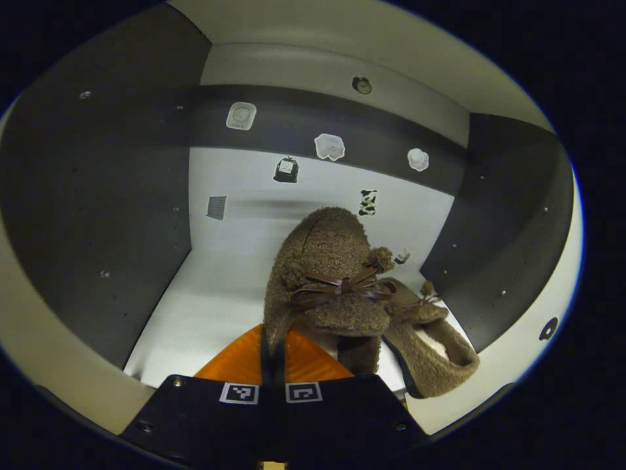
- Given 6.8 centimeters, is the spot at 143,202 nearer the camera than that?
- No.
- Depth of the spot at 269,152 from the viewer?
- In this image, the depth of the spot at 269,152 is roughly 28.1 centimeters.
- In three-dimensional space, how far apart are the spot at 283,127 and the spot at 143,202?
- A straight line from the spot at 283,127 to the spot at 143,202 would be 21.9 centimeters long.
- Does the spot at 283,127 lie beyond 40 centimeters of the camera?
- No.
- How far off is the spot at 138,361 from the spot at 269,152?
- Taking depth into account, the spot at 269,152 and the spot at 138,361 are 36.2 centimeters apart.
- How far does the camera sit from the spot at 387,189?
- The depth of the spot at 387,189 is 33.9 centimeters.
